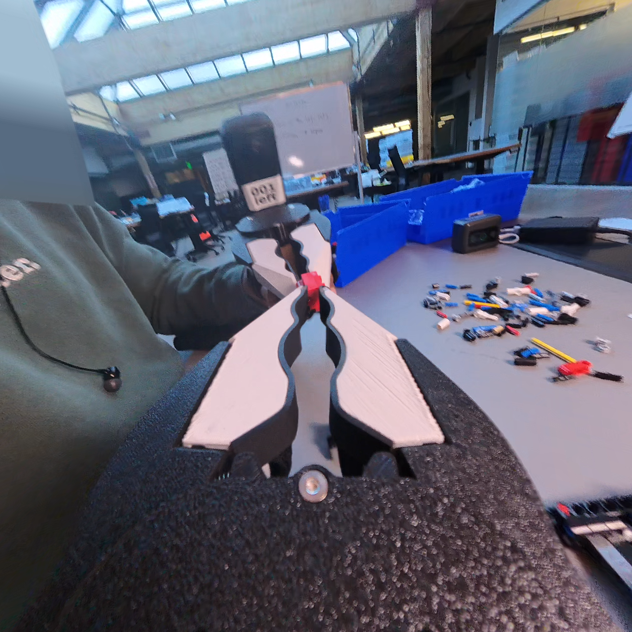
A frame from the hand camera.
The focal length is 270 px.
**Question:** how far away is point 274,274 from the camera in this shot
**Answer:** That's 190mm.

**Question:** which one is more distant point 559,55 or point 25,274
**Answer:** Point 559,55, it's more distant.

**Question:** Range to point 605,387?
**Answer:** That's 209mm.

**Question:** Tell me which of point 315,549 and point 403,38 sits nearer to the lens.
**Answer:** point 315,549

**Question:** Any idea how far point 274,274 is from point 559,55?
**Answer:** 6003mm or so.

